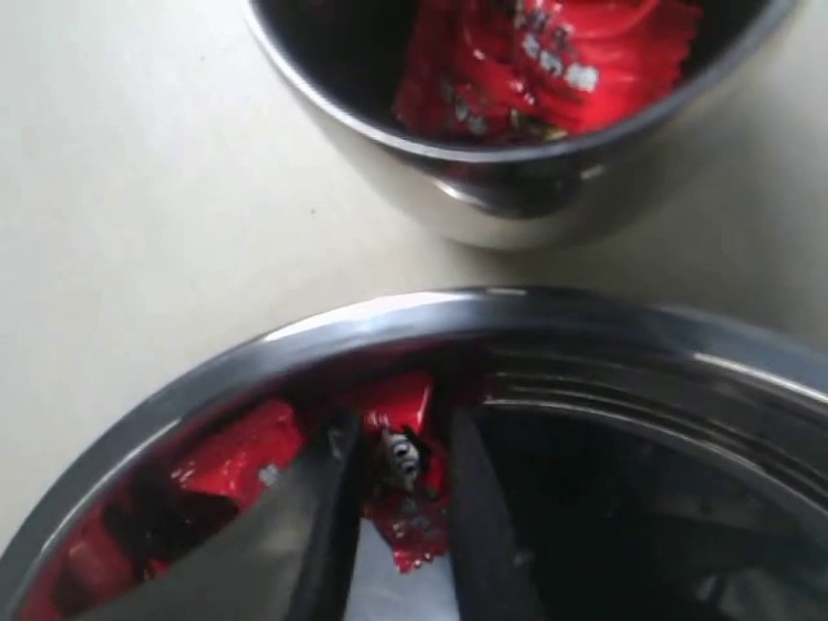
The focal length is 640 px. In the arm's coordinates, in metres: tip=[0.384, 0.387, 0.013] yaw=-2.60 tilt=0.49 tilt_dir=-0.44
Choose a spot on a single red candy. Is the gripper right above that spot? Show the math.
Single red candy: pixel (404, 467)
Spot straight below the gripper: (409, 454)
Gap right in the picture ~ 0.001 m
Gap up in the picture ~ -0.001 m
Picture right, in the arm's axes = (cos(yaw), sin(yaw)) = (cos(-2.60), sin(-2.60)) = (-0.857, -0.516)
Picture up, in the arm's axes = (-sin(yaw), cos(yaw)) = (0.516, -0.857)
Move = gap right * picture right + gap up * picture up = 0.001 * (-0.857, -0.516) + (-0.001) * (0.516, -0.857) = (-0.001, 0.000) m
New position = tip + move = (0.384, 0.387) + (-0.001, 0.000) = (0.383, 0.387) m
Distance to move = sqrt((-0.001)**2 + 0.000**2) = 0.001 m
Lined up (within 0.02 m)? 0.001 < 0.02, so yes
